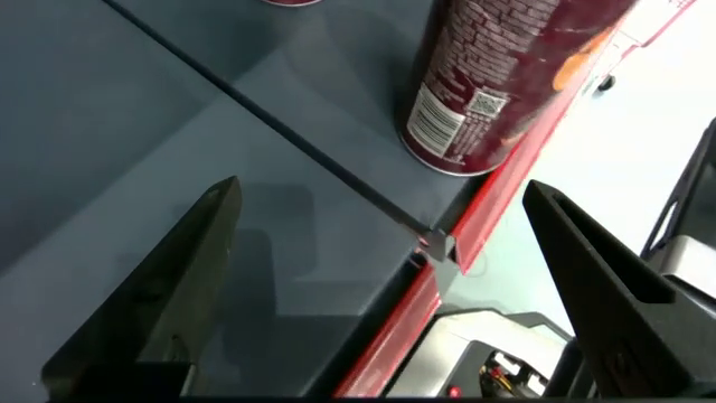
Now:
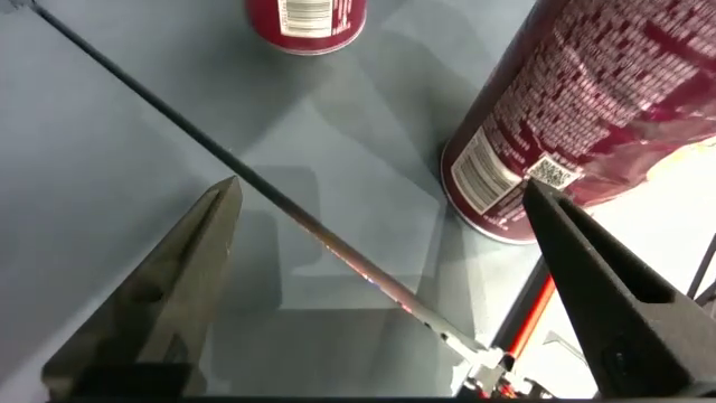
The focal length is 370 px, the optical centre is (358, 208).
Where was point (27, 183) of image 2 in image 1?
[61, 104]
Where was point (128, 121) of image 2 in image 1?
[142, 60]
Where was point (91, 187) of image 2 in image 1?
[112, 108]
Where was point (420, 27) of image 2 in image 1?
out of view
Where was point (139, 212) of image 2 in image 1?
[152, 127]
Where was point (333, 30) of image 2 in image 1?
out of view
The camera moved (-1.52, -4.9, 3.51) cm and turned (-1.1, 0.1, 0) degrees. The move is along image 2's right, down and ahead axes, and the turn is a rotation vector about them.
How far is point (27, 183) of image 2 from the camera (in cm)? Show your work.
Match in image 1: (61, 104)
Lens distortion: small
Corrected for the turn = (61, 104) rotated by (1.1, -0.1, 0) degrees = (58, 96)
Parallax in y = 96 − 183 = -87 px
Pixels from centre = 96 − 208 = -112 px
Depth = (focal length × move down − pixels from centre × move ahead) ÷ parallax = (370 × (-4.9) − (-112) × 3.51) ÷ (-87) = (-1813 − (-393.12)) ÷ (-87) = -1419.88 ÷ (-87) = 16.3 cm
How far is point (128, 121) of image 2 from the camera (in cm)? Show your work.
Match in image 1: (142, 60)
Lens distortion: small
Corrected for the turn = (142, 60) rotated by (1.1, -0.1, 0) degrees = (139, 52)
Parallax in y = 52 − 121 = -69 px
Pixels from centre = 52 − 208 = -156 px
Depth = (focal length × move down − pixels from centre × move ahead) ÷ parallax = (370 × (-4.9) − (-156) × 3.51) ÷ (-69) = (-1813 − (-547.56)) ÷ (-69) = -1265.44 ÷ (-69) = 18.3 cm
